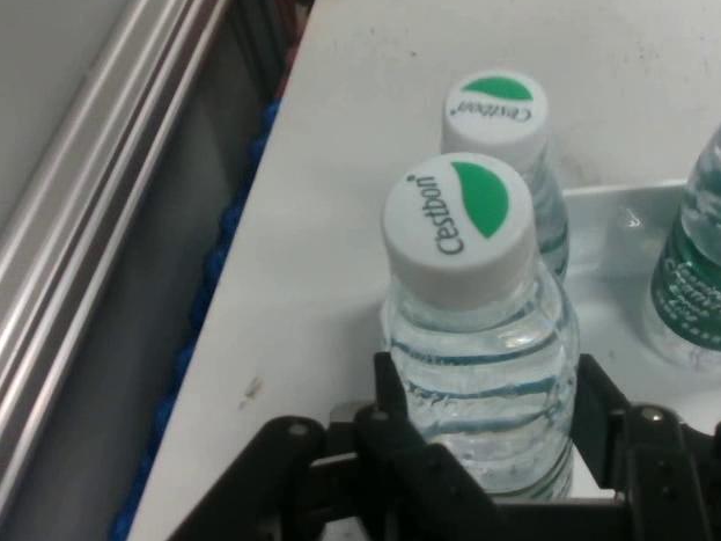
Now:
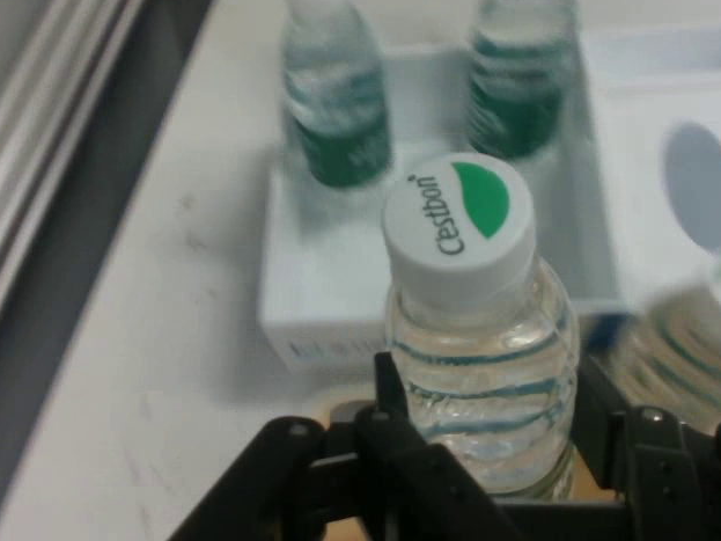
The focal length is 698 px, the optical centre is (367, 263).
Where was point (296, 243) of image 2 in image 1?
hidden
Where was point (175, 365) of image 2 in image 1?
out of view
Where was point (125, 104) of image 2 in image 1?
[166, 237]
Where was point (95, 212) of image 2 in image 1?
[126, 372]
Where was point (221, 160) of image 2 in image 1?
[301, 340]
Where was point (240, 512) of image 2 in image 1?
on the gripper
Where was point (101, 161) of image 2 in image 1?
[136, 309]
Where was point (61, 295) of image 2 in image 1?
[82, 487]
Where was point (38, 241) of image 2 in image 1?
[55, 425]
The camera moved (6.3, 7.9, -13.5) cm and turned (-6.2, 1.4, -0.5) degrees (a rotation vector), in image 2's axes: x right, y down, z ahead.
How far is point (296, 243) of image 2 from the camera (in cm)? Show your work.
Same point in image 1: hidden, so can't triangulate
Estimated depth ≈ 47.1 cm
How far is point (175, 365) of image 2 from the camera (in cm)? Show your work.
Same point in image 1: out of view, so can't triangulate
Estimated depth ≈ 46.1 cm
